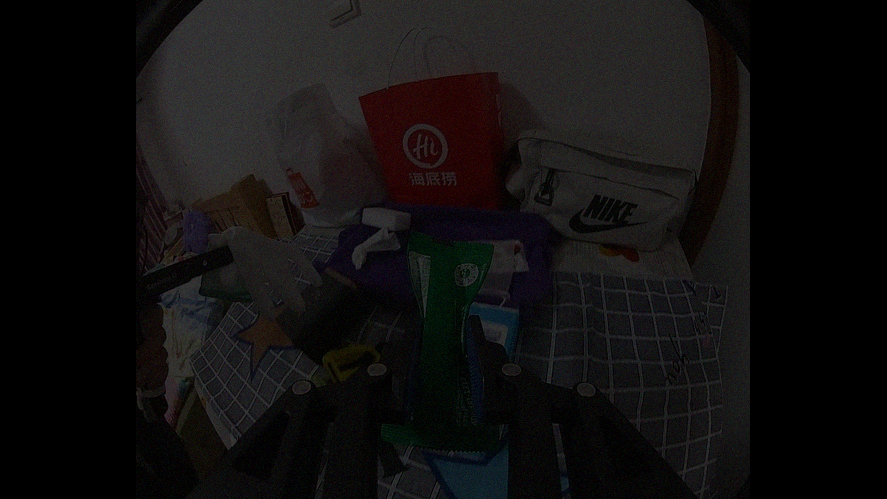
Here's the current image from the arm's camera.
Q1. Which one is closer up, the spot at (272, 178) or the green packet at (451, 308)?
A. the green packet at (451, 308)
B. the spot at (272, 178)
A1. A

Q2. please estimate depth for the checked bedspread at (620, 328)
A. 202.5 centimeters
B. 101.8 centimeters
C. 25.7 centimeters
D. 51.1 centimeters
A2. C

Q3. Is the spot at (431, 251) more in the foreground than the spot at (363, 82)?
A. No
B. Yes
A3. B

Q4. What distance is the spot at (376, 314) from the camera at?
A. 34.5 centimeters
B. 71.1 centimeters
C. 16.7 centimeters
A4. A

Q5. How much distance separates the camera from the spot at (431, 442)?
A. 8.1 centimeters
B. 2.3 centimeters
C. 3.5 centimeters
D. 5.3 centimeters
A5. A

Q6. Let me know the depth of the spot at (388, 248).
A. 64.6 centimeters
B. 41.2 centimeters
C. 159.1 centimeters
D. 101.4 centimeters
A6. B

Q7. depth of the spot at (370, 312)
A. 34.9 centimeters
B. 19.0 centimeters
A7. A

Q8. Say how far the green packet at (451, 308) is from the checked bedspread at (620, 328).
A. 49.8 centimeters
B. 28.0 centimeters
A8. B

